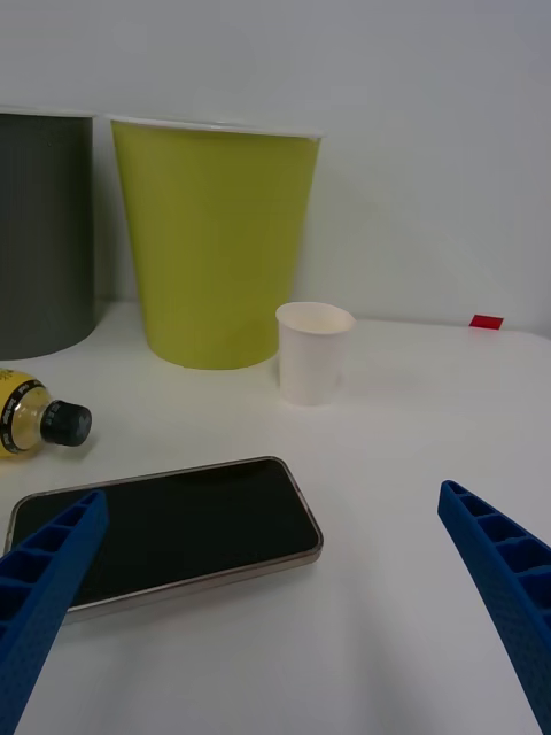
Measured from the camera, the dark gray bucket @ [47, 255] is 43 centimetres away.
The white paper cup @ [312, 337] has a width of 6 centimetres.
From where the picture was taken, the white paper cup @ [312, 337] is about 38 centimetres away.
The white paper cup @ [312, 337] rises 8 centimetres from the work surface.
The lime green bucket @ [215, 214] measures 16 centimetres across.
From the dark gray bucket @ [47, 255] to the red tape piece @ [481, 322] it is 56 centimetres.
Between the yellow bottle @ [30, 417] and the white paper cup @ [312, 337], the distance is 22 centimetres.
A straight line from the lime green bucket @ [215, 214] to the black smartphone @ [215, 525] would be 26 centimetres long.
